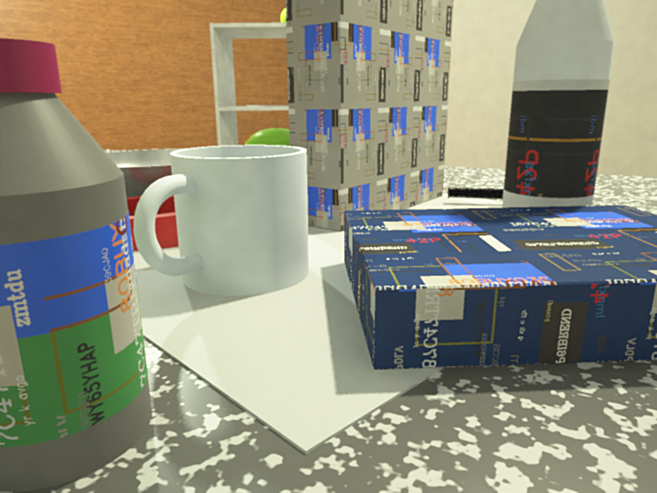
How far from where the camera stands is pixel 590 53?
0.314 m

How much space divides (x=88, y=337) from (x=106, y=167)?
4.9 centimetres

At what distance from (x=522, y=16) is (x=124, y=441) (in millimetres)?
3312

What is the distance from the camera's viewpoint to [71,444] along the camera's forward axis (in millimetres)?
146

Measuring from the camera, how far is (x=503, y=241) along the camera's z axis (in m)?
0.255

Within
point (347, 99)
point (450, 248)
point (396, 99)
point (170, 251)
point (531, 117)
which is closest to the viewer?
point (450, 248)

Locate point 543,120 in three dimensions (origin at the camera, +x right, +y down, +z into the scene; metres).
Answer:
(0.139, -0.082, 0.330)

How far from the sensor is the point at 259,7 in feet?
13.357

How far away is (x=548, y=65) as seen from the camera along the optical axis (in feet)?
1.054

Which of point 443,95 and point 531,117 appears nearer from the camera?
point 531,117

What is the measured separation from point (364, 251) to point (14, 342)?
14.9 cm

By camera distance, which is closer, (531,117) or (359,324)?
(359,324)

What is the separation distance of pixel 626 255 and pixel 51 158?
0.759 feet

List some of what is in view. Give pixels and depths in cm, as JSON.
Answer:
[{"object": "mug", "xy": [232, 218], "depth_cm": 27.1}]

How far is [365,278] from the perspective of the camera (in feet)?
0.741

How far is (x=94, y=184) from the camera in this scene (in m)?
0.139

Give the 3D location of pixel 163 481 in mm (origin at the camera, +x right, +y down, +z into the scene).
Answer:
(-48, 68, 148)

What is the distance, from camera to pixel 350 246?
0.293 m
